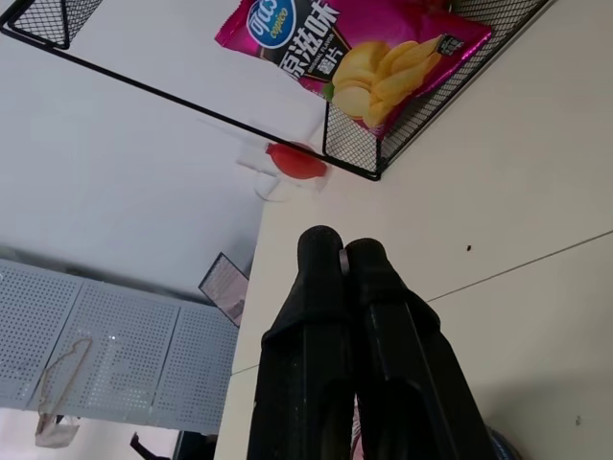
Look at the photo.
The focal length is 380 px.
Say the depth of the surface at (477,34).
It's 29.2 cm away.
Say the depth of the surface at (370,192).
It's 40.8 cm away.
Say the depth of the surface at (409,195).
It's 33.4 cm away.
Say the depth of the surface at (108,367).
It's 139.1 cm away.
